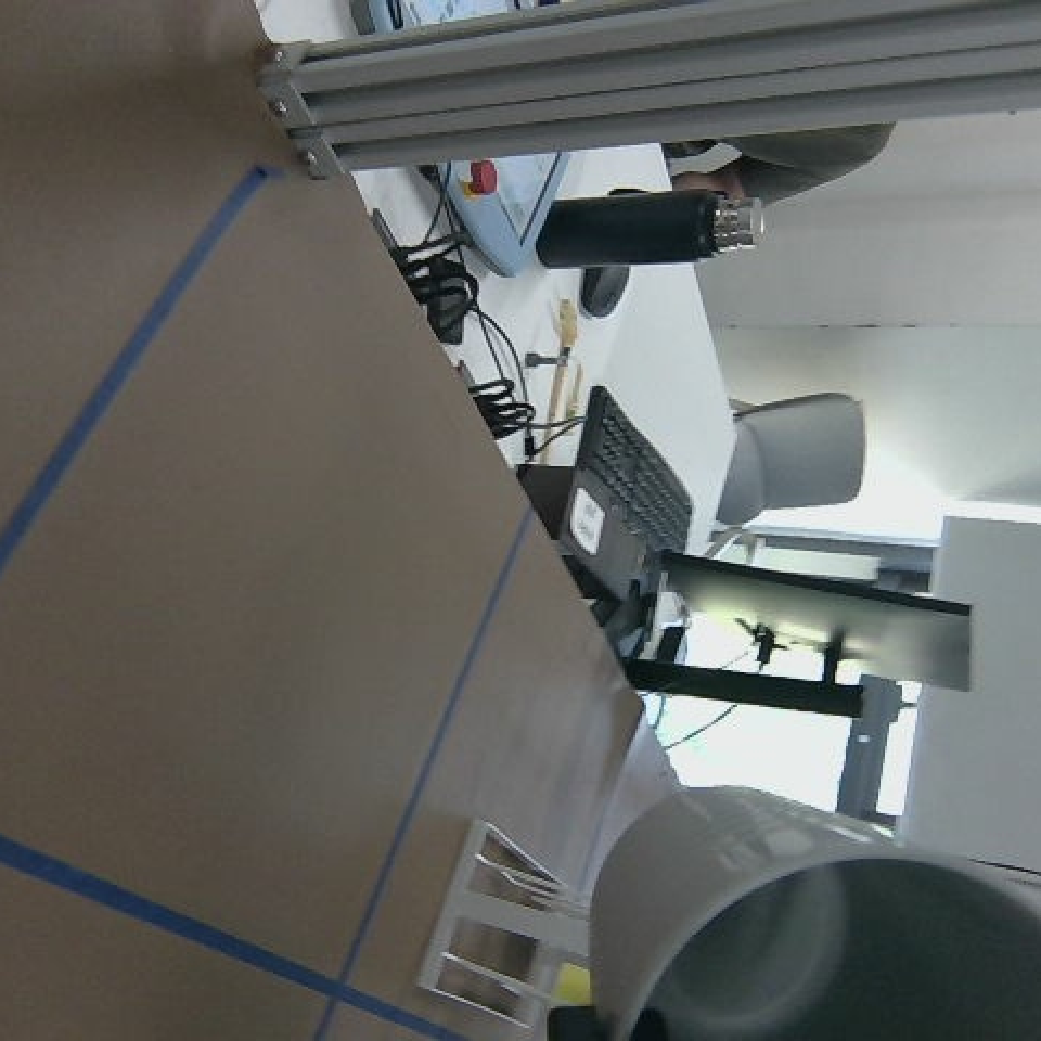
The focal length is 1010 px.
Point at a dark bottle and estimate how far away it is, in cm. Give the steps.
Pixel: (636, 226)
Edge pixels: (647, 194), (651, 263)
Span in pixels = sqrt((651 - 647)^2 + (263 - 194)^2) = 69 px
Actual span: about 6.7 cm
Distance from the camera = focal length * actual span / span in pixels = 1010 * 6.7 / 69 = 98.1 cm
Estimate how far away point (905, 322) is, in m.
2.27
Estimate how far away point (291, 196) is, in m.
0.55
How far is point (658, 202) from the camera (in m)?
1.00
